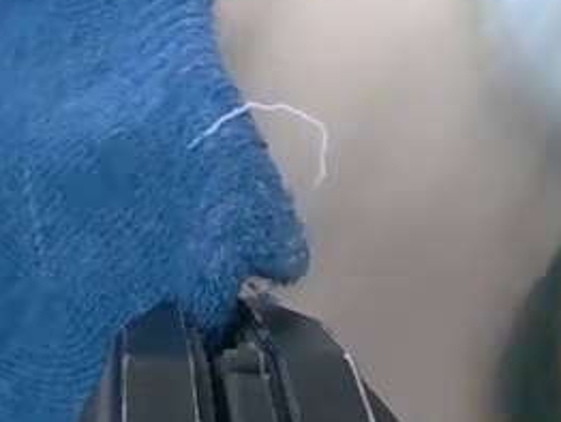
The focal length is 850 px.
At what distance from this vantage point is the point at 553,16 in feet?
0.598

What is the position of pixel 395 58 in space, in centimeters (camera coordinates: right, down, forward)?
(2.3, -3.2, 18.5)

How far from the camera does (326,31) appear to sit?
19.0 cm

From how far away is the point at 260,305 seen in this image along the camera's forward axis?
0.092 meters

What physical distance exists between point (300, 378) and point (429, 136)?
10.8 centimetres

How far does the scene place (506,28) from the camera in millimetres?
185

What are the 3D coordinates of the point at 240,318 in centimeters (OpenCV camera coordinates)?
(-0.4, 1.2, 9.3)

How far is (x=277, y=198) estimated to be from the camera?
98 millimetres

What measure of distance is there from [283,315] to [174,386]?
20 mm

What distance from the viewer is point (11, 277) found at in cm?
10.8

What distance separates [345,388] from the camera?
0.245ft

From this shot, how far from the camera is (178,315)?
90 millimetres

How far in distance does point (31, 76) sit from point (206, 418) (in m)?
0.065

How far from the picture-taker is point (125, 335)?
0.082 meters

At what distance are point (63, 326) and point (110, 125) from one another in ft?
0.087

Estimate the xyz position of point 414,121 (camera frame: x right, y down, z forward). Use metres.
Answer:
(0.026, -0.018, 0.177)

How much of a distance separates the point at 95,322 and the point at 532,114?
106mm

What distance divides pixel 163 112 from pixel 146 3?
2.0 cm
